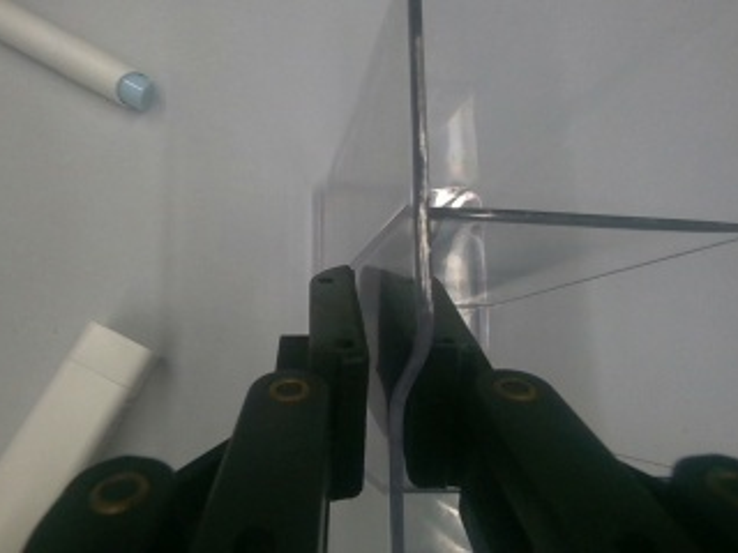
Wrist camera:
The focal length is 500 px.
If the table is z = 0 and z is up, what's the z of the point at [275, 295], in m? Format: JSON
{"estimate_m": 0.000}

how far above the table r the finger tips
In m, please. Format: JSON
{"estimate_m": 0.056}

